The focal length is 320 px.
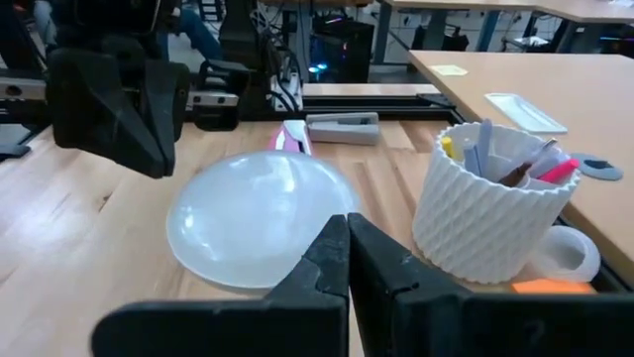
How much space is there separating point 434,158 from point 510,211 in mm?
78

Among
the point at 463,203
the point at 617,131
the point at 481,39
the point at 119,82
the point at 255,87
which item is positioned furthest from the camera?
the point at 481,39

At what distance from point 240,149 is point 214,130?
0.782 ft

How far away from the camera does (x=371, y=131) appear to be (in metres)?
0.521

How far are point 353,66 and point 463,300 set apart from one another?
99.82 inches

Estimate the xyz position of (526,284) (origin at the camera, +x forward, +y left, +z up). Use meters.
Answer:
(0.310, -0.206, -0.105)

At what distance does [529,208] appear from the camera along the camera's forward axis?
25.3 cm

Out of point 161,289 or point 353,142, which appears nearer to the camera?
point 161,289

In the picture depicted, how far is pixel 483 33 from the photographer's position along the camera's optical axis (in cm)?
306.0

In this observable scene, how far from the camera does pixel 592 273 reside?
0.975ft

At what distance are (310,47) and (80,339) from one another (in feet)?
7.592

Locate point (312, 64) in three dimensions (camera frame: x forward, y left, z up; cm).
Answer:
(239.7, 2.3, 83.4)

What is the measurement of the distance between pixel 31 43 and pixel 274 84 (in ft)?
1.248

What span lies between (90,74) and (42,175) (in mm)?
380

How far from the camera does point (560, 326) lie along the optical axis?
0.034m

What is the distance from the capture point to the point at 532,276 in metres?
0.318

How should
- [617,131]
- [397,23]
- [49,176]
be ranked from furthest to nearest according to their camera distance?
[397,23], [617,131], [49,176]

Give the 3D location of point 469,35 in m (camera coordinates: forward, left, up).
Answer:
(3.151, -1.520, 1.399)

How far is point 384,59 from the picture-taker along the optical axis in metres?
3.159

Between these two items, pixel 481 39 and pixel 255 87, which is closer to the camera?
pixel 255 87

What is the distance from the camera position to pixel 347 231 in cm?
8.8

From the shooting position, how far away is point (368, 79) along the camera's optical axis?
262.0cm

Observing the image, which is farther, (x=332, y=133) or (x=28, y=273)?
(x=332, y=133)
